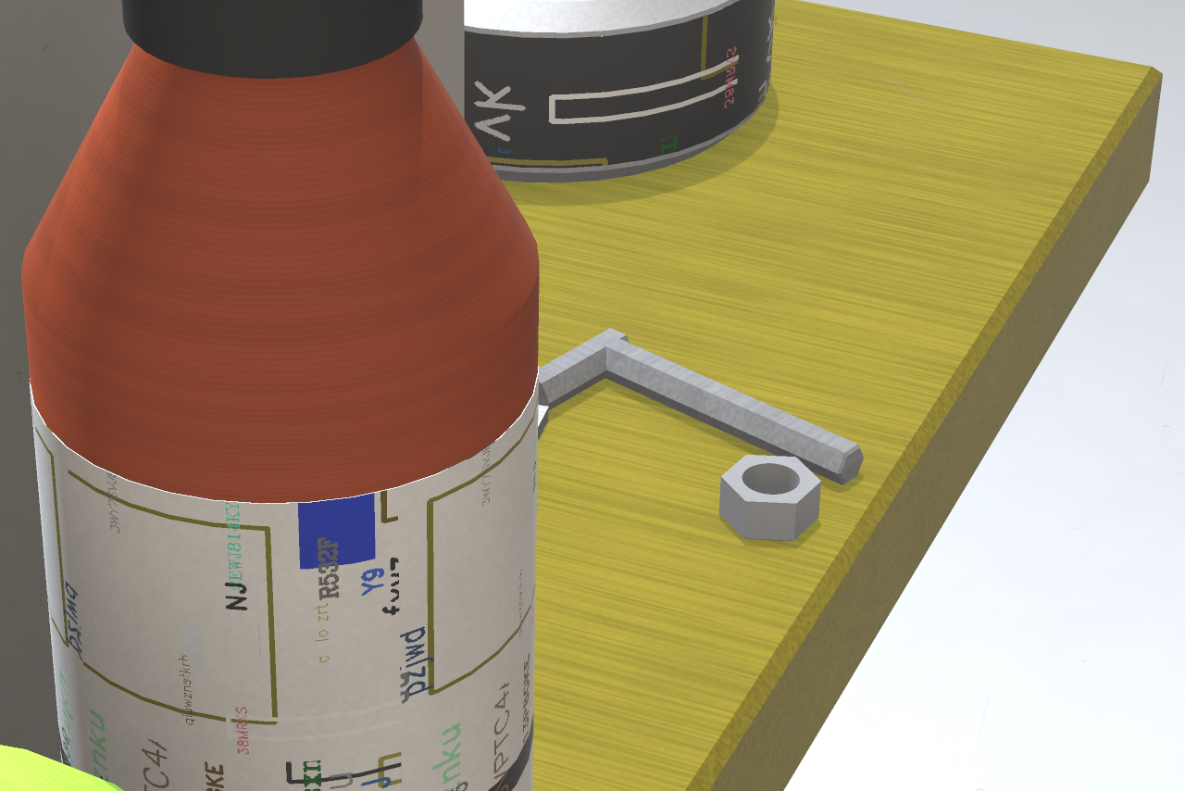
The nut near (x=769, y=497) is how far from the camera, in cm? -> approximately 44.7 centimetres
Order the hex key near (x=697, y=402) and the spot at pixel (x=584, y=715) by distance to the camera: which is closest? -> the spot at pixel (x=584, y=715)
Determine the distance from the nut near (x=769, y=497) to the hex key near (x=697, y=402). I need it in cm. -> approximately 3.3 centimetres
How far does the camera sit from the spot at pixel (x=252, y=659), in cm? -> approximately 31.6 centimetres
